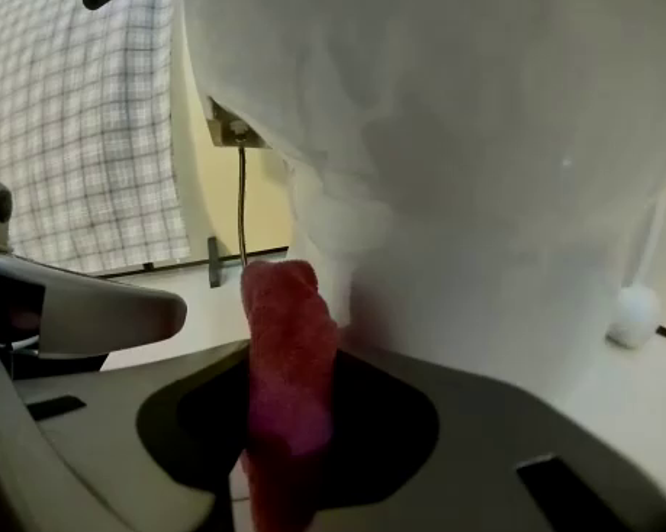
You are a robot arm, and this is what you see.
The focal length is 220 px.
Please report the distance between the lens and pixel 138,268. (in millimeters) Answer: 472
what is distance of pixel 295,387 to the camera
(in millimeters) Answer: 83
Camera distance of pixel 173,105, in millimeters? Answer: 377
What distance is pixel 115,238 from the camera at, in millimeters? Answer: 419
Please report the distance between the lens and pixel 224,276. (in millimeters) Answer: 544
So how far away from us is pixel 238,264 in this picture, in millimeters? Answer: 571
